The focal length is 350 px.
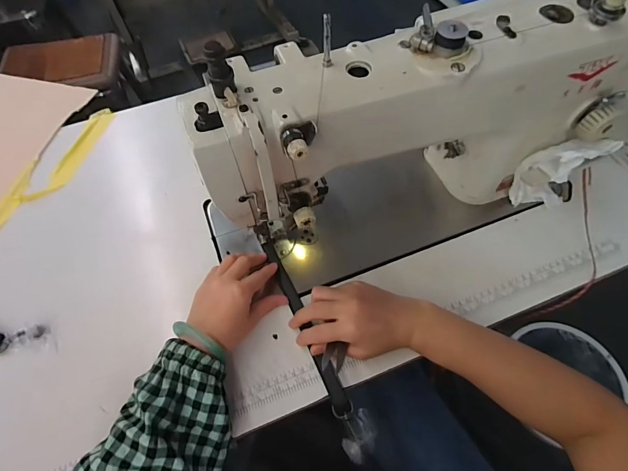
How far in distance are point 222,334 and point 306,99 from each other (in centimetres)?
24.1

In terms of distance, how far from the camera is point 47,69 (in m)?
1.039

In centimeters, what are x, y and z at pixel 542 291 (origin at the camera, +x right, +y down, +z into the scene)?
(27.1, 6.6, 42.2)

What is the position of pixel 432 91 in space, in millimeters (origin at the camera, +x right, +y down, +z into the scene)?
(97, -119, 293)

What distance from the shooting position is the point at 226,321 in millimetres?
366

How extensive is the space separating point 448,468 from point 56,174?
2.289ft

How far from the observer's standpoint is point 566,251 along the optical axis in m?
0.450

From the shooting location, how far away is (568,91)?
1.124ft

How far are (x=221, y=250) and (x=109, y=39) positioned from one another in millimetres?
1005

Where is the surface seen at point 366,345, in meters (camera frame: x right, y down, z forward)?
(0.055, 0.114, 0.368)

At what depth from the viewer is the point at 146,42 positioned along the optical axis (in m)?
1.861

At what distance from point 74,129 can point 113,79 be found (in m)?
0.612

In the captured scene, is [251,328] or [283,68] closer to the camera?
[283,68]

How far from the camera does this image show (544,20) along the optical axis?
1.026 ft

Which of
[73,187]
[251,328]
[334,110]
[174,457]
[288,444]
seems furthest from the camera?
[288,444]

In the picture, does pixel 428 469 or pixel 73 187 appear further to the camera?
pixel 73 187

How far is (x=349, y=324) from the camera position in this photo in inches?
14.19

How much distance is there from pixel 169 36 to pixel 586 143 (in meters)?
2.066

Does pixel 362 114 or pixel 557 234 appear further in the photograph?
pixel 557 234

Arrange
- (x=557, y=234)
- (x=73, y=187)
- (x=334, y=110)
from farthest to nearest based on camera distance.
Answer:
1. (x=73, y=187)
2. (x=557, y=234)
3. (x=334, y=110)

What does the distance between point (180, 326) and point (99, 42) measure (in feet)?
3.734

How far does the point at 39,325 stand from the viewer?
422 millimetres

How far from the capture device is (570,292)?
423mm
